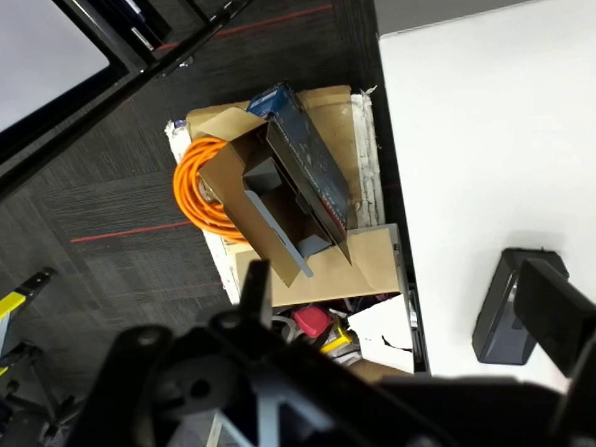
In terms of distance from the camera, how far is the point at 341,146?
4.349 ft

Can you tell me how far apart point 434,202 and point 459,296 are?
109 mm

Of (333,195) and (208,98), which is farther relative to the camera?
(208,98)

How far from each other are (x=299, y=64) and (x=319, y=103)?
0.196 metres

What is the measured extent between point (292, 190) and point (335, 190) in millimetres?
268

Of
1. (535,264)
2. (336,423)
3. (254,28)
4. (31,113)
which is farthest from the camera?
(254,28)

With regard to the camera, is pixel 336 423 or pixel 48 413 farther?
pixel 48 413

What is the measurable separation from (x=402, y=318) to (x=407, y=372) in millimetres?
215

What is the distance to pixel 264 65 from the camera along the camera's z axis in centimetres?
138.9

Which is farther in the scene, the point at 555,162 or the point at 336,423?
the point at 555,162

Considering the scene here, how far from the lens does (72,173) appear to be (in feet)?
5.353

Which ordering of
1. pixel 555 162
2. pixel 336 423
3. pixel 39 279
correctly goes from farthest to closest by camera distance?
pixel 39 279
pixel 555 162
pixel 336 423

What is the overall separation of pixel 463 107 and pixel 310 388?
295 mm

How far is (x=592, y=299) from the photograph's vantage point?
0.418m

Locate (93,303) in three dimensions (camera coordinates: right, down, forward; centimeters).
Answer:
(-88.2, 34.7, 198.9)

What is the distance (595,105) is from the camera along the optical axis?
1.045 feet

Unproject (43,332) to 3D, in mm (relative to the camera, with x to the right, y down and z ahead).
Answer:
(-1172, 503, 2130)

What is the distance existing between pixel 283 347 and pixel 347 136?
125.1cm

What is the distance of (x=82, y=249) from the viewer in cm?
182.1

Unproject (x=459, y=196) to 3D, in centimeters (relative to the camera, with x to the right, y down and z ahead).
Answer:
(13.2, -2.2, 37.0)

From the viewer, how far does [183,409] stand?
0.374 feet

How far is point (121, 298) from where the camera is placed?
77.13 inches

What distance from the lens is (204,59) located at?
1.391 metres
